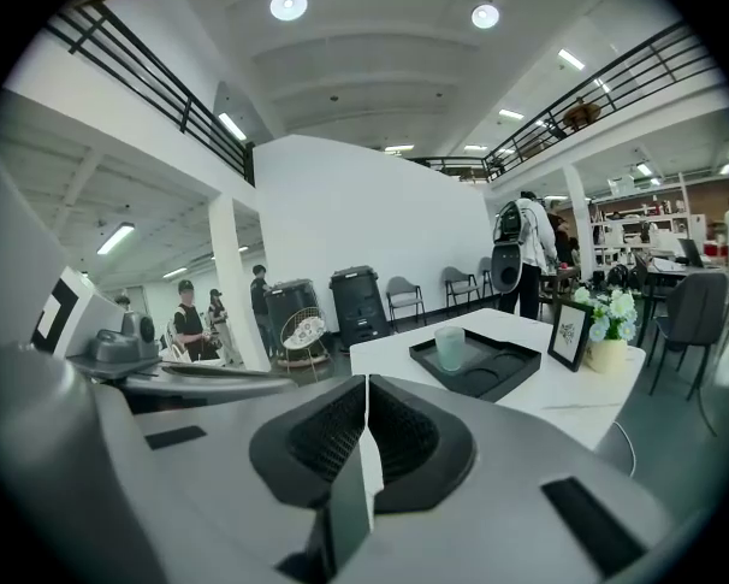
- Say the depth of the point at [422, 141]. Use m. Digits only.
= 6.13
- If I'm looking through this camera, how far away is the point at [227, 290] (m)? Digits only.
= 1.88
- How far is it from the cup @ [448, 347] over to the tray @ [521, 363] (m)? Digits only.
= 0.19
- Would you say the point at [355, 206] is behind the tray @ [521, 363], depth-wise, from the camera's view?
= yes
- Distance of the cup @ [448, 347] from the lens (m)? Digits only.
= 0.42
- What's the spatial distance between the point at [422, 141] and the point at [265, 202] (m)? Digits only.
= 7.25
- Depth to the point at [338, 359], please. Use m. Digits only.
= 2.15
- How far does the point at [475, 322] sit from the point at [451, 193] (m)? Digits only.
= 3.06
